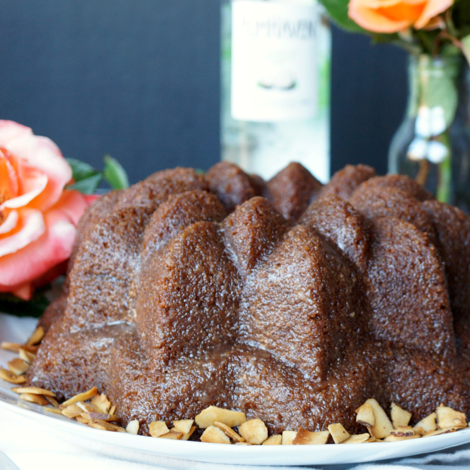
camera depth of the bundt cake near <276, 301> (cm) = 64.6
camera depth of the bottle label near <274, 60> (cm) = 93.5
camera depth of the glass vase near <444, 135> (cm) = 89.1
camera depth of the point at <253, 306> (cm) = 65.1
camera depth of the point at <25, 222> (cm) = 73.9
